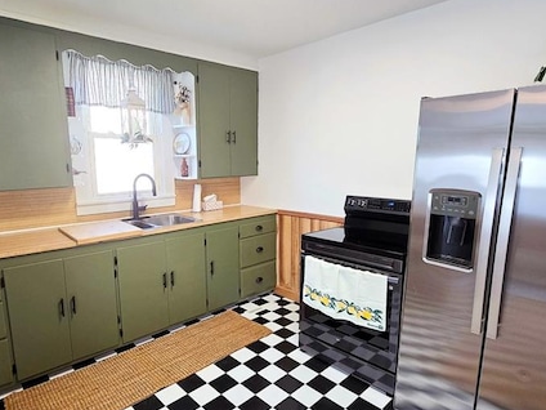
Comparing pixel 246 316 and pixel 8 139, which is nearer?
pixel 8 139

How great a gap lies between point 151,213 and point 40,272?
1.24 metres

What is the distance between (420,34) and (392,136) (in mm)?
717

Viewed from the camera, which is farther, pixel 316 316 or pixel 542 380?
pixel 316 316

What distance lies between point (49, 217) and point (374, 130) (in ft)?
8.70

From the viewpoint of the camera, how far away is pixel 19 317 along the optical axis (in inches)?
77.3

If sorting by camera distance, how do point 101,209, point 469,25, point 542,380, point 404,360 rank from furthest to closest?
point 101,209, point 469,25, point 404,360, point 542,380

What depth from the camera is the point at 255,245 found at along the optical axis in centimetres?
335

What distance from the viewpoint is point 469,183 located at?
5.19 feet

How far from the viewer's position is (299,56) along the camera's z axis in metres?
3.21

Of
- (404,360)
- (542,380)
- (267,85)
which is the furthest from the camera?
(267,85)

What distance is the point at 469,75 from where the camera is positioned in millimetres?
2307

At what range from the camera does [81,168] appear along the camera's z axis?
2.71 m

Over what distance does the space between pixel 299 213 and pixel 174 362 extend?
1.72m

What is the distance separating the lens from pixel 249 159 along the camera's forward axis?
3602 mm

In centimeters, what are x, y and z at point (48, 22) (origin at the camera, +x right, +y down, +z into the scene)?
(-152, -123, 224)

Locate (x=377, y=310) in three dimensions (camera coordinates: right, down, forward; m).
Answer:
(0.62, 0.62, 2.04)

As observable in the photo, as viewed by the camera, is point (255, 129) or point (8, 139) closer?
point (8, 139)

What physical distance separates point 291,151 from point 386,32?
127 centimetres

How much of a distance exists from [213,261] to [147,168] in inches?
42.0

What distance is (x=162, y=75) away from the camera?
301 cm

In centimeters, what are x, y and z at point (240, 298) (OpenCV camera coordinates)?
(-33, 90, 326)

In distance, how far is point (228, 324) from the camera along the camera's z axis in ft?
9.46
